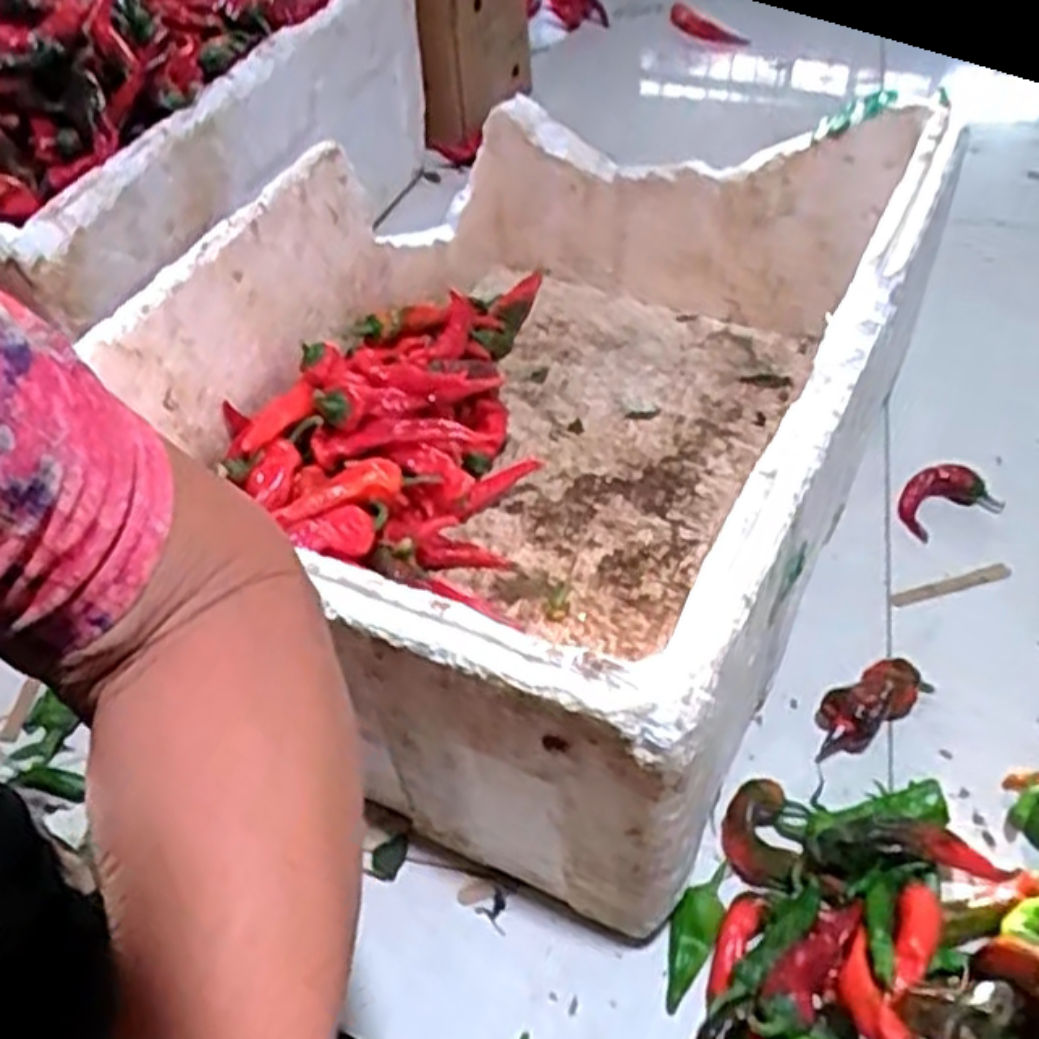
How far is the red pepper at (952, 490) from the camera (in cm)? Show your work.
Opposite edges: (897, 516), (984, 481)
Real span ≈ 7.6 cm
Apparent span = √((984 − 897)² + (516 − 481)²) = 94 px
Focal length ≈ 1020 px
Depth = focal length × real span ÷ apparent span = 1020 × 7.6 ÷ 94 = 82.5 cm
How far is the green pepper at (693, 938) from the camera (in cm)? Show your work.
Opposite edges: (721, 862), (673, 1014)
Real span ≈ 9.4 cm
Apparent span = √((721 − 673)² + (1014 − 862)²) = 159 px
Depth = focal length × real span ÷ apparent span = 1020 × 9.4 ÷ 159 = 60.3 cm
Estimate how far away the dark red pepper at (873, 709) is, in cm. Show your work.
Opposite edges: (816, 758), (921, 673)
Real span ≈ 9.1 cm
Apparent span = √((921 − 816)² + (758 − 673)²) = 135 px
Depth = focal length × real span ÷ apparent span = 1020 × 9.1 ÷ 135 = 68.8 cm
